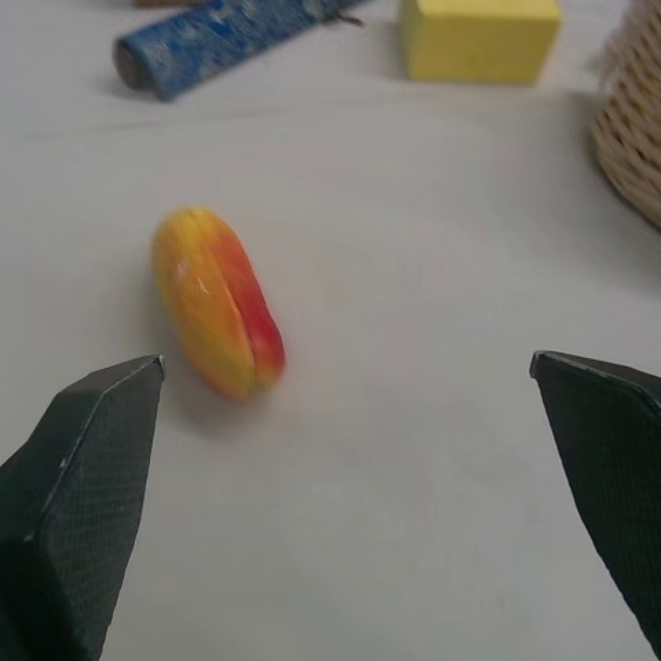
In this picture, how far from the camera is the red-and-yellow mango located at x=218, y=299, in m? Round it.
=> It's about 0.24 metres away.
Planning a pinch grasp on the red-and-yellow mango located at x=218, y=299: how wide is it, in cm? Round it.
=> Around 4 centimetres, I'd say.
